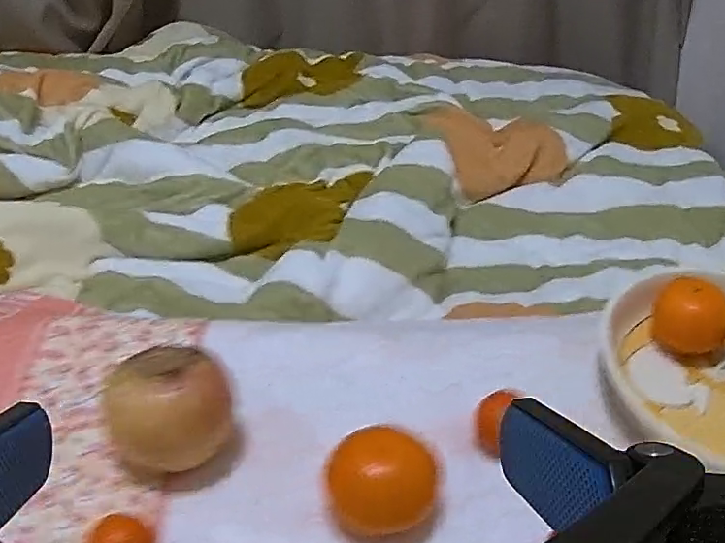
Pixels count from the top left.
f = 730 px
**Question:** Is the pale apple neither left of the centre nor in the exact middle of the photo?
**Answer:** no

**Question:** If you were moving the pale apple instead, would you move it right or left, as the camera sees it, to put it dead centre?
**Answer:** right

